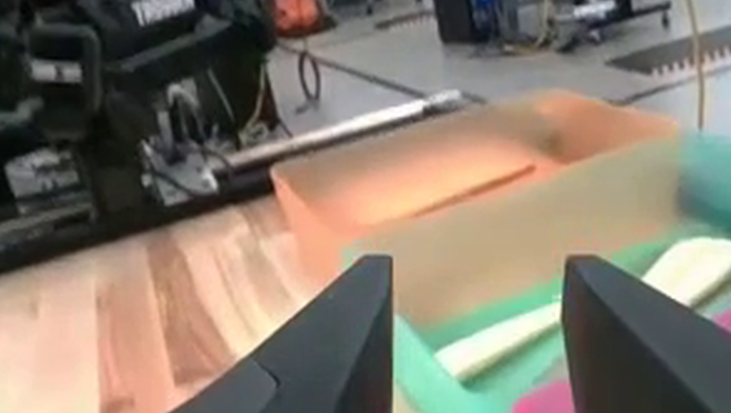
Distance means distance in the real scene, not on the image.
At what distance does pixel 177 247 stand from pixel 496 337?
35.4 cm

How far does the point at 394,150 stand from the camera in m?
0.656

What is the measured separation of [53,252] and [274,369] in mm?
734

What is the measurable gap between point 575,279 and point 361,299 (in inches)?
1.13

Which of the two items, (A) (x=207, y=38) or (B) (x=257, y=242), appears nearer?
(B) (x=257, y=242)

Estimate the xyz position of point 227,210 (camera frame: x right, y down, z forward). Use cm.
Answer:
(-13.0, 0.2, 77.9)

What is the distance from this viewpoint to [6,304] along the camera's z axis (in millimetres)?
673

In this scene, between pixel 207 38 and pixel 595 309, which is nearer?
pixel 595 309

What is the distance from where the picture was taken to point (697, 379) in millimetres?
71

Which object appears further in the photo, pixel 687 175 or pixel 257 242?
pixel 257 242

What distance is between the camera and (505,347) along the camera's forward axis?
0.438 m

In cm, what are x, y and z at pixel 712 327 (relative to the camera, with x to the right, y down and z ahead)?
(3.5, 1.2, 8.1)

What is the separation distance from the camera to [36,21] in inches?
25.24

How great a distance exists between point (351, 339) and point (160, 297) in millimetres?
560

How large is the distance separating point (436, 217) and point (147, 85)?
0.406m

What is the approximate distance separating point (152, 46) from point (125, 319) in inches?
12.39

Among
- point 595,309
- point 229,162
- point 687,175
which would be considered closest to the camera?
point 595,309

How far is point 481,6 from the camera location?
5045mm

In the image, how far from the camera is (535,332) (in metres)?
0.448

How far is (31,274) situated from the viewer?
2.379ft

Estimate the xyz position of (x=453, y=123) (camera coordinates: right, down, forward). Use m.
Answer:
(0.074, -0.070, 0.670)

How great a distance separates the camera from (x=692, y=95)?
11.499 feet

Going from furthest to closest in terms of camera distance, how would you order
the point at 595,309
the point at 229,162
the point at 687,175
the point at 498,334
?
1. the point at 229,162
2. the point at 687,175
3. the point at 498,334
4. the point at 595,309
